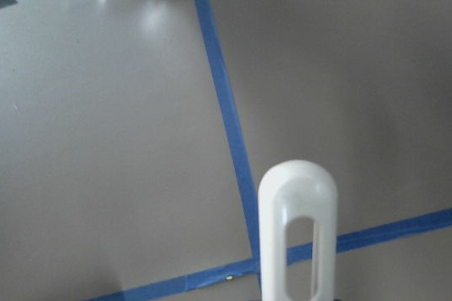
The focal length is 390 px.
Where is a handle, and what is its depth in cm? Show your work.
Pixel: (298, 189)
Edges: (261, 273), (333, 273)
Span in pixels = 333 - 261 = 72 px
Real span: about 2.5 cm
Distance from the camera = focal length * real span / span in pixels = 390 * 2.5 / 72 = 13.5 cm
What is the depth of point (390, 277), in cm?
23.1
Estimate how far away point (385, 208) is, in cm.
23.8
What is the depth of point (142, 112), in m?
0.275
